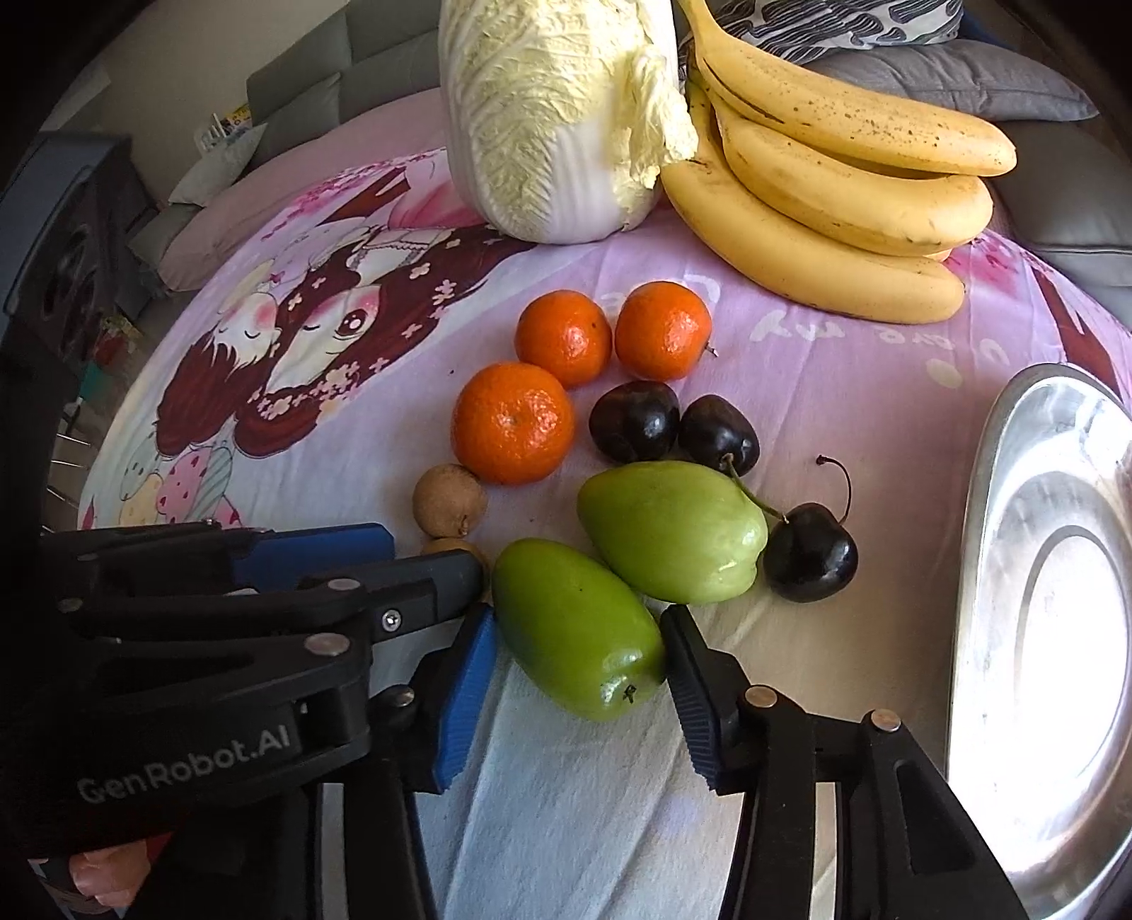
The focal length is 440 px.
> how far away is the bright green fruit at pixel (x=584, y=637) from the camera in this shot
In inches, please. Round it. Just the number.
4
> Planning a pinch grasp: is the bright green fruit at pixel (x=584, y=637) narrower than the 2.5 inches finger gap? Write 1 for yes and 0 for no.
1
